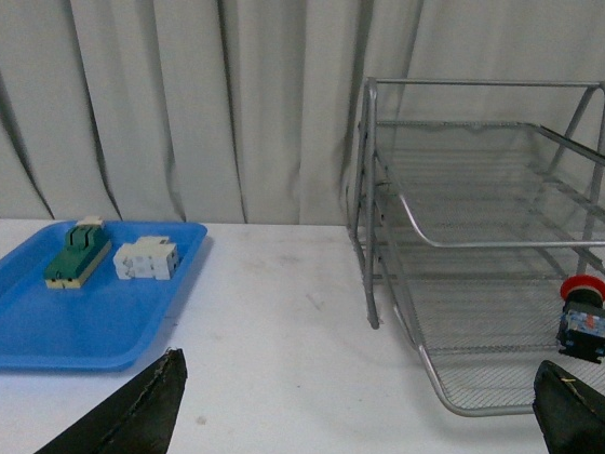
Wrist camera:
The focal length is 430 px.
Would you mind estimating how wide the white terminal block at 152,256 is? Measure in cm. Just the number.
8.2
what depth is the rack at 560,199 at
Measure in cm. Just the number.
65.1
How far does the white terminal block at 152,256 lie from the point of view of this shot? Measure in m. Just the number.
0.567
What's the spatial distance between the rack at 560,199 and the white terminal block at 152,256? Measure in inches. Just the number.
23.6
